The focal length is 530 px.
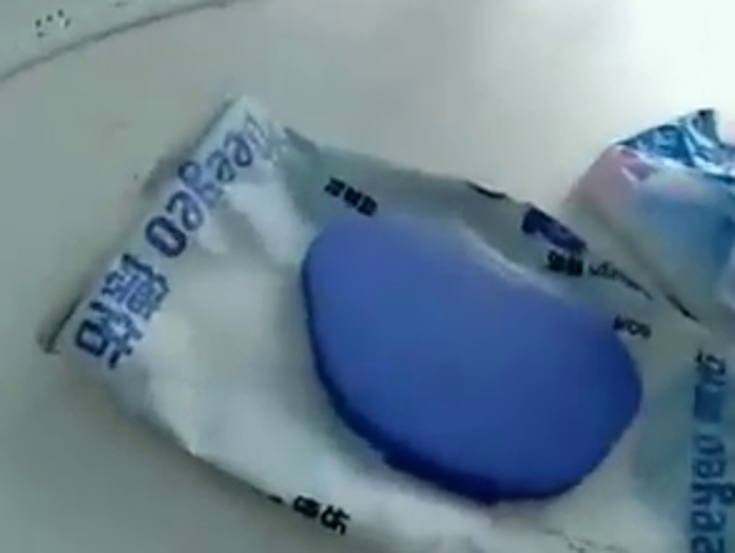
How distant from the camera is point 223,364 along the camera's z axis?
130mm

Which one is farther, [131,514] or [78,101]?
[78,101]

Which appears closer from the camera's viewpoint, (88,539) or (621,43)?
(88,539)

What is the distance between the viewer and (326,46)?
0.23 meters

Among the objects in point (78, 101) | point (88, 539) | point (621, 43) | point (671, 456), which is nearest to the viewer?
point (88, 539)

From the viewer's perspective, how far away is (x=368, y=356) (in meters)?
0.14

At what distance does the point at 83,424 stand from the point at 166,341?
0.04 m

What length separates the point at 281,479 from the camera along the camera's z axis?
0.12m

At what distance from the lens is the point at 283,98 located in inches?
7.98

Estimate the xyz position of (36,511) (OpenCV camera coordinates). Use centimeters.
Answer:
(-9.6, 5.6, 11.7)

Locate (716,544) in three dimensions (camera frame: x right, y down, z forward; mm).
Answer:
(106, 79, 121)

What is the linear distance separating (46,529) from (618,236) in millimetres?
208

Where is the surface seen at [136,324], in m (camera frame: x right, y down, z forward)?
(-0.061, 0.009, 0.130)

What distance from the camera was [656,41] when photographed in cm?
29.9

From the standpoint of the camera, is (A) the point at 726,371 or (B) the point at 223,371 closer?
(B) the point at 223,371

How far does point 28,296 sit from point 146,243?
5.1 centimetres

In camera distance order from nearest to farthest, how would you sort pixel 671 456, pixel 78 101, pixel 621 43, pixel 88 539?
1. pixel 88 539
2. pixel 671 456
3. pixel 78 101
4. pixel 621 43

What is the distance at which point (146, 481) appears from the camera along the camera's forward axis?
0.413 ft

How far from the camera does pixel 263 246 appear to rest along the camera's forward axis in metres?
0.15

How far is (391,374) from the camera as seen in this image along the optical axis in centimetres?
13.3

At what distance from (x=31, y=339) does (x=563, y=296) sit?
0.17m

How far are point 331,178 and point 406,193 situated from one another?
24 millimetres

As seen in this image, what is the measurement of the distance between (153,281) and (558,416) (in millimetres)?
116
